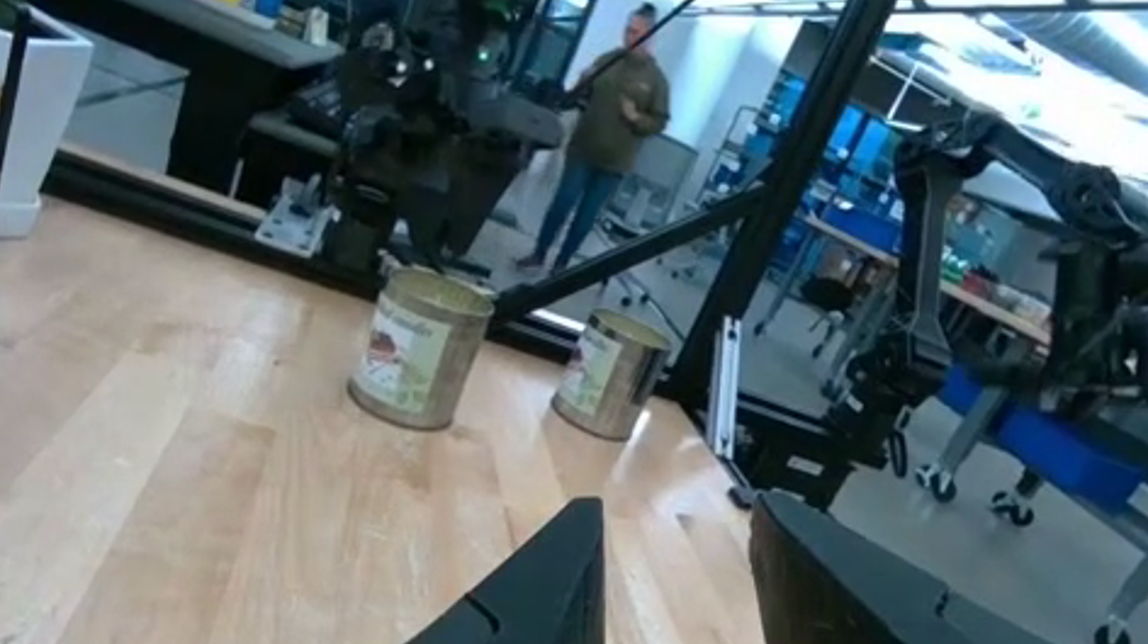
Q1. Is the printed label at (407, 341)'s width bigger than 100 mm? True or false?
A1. false

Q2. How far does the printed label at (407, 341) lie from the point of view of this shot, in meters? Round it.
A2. 0.51 m

